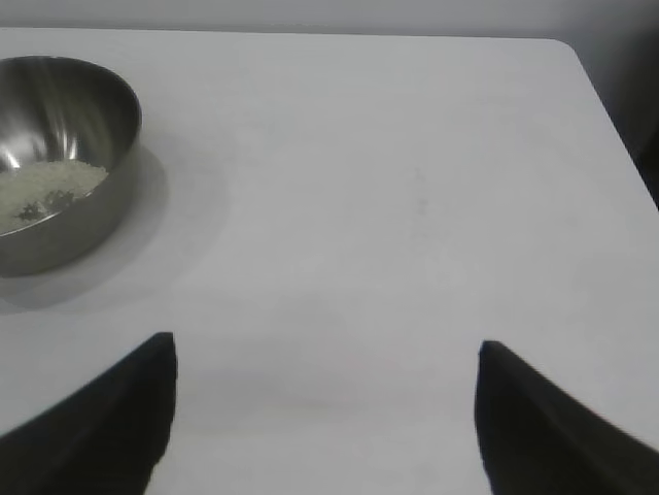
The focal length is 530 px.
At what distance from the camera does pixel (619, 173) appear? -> I'd say 521 mm.
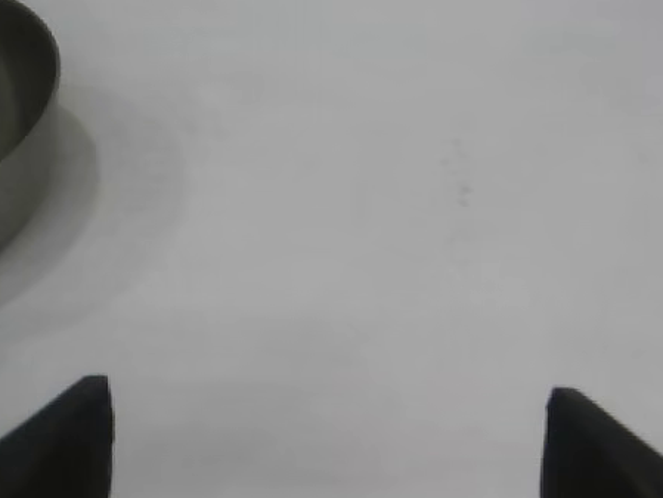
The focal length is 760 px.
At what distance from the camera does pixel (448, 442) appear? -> I'd say 374 mm.
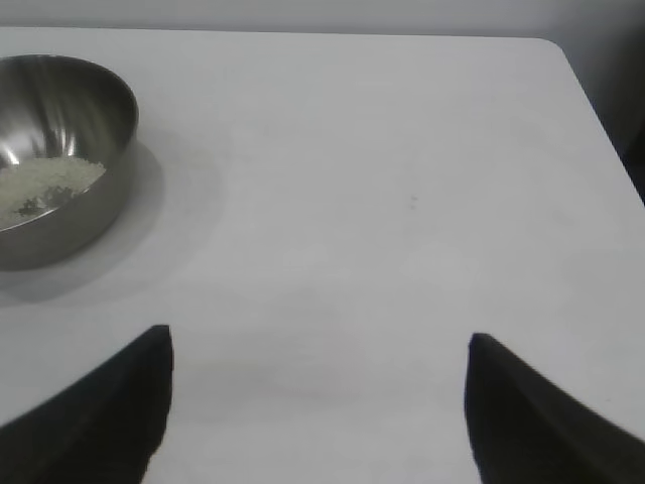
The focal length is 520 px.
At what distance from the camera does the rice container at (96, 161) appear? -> I'd say 490 mm.
